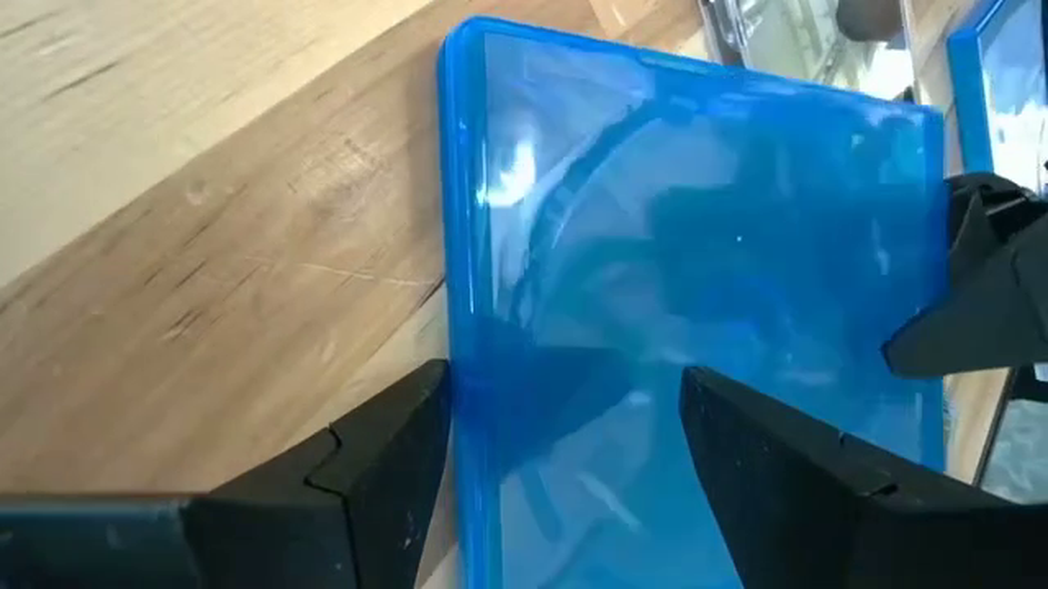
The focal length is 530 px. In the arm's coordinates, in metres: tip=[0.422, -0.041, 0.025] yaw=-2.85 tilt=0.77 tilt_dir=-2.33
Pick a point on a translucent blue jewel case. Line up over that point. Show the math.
Translucent blue jewel case: pixel (704, 246)
Where the gripper would land: (542, 386)
Offset right in the image ≈ 0.046 m
Offset up in the image ≈ 0.033 m
Image right, in the arm's axes = (cos(yaw), sin(yaw)) = (cos(-2.85), sin(-2.85)) = (-0.958, -0.287)
Image up, in the arm's axes = (-sin(yaw), cos(yaw)) = (0.287, -0.958)
Move = offset right × image right + offset up × image up = 0.046 × (-0.958, -0.287) + 0.033 × (0.287, -0.958) = (-0.035, -0.045) m
Goal = tip + move = (0.422, -0.041) + (-0.035, -0.045) = (0.387, -0.086) m
Length of the move = √((-0.035)² + (-0.045)²) = 0.057 m
Lined up before the move (within 0.02 m)? 0.057 ≥ 0.02, so no
